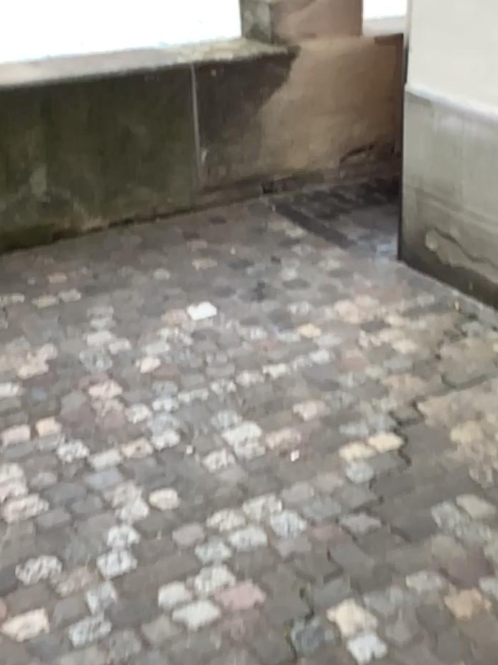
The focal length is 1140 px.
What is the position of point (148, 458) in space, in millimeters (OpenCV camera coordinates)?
(-275, 345, 3189)

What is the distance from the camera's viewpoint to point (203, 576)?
2666 mm

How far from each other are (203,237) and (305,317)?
0.99 metres

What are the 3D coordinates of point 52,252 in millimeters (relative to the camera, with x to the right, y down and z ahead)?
(-801, -325, 4712)

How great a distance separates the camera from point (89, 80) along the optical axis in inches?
191

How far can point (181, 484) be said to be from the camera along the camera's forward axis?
10.0 feet

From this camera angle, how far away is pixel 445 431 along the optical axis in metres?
3.19

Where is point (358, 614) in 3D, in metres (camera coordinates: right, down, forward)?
(0.24, 0.61, 2.48)

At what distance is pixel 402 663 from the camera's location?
2.32 meters

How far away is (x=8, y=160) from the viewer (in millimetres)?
4778

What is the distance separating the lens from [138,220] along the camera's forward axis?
501 centimetres

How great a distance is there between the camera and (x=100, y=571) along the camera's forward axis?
2.72m

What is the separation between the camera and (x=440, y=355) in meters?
3.64
